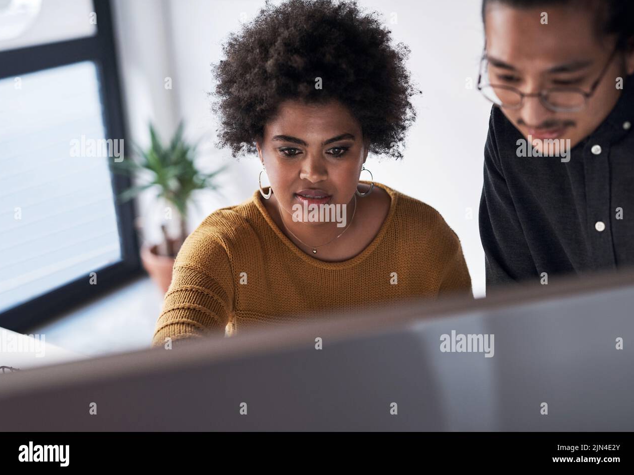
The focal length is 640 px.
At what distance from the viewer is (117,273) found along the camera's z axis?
2.97 m

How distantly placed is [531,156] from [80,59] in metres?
2.35

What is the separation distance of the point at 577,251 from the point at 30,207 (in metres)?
2.32

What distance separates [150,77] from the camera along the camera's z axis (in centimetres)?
274

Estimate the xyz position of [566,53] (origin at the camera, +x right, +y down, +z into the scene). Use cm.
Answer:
(21, -16, 54)

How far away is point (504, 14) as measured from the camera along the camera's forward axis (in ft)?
1.83

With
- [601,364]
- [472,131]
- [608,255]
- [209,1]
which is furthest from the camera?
[209,1]

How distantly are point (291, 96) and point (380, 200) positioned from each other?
0.72 ft

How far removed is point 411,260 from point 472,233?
210mm

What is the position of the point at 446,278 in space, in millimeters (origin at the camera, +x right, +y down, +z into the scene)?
(179, 57, 892)

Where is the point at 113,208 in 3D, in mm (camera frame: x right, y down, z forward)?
(-905, -127, 2866)

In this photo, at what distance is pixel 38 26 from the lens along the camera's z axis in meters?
2.40

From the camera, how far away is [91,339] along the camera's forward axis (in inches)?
101

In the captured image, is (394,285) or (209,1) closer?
(394,285)

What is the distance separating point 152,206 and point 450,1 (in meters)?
1.92

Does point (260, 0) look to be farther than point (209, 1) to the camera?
No

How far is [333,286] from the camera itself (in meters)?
0.89

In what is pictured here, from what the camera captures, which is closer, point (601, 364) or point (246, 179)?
point (601, 364)

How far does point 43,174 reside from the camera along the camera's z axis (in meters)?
2.55

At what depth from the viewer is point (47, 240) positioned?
261cm

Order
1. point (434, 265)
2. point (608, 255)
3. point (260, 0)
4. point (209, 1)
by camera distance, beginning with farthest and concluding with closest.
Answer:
point (209, 1) > point (260, 0) > point (434, 265) > point (608, 255)

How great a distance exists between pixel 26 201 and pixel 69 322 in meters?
0.54

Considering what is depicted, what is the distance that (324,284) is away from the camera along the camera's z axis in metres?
0.89
